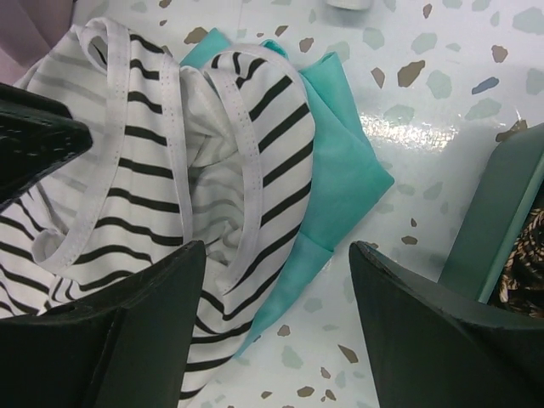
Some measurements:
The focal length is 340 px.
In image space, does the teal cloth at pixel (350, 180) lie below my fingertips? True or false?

False.

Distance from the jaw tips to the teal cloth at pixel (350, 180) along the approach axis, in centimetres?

5.8cm.

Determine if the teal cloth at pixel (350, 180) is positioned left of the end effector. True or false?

False.

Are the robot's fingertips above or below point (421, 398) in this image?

Above.

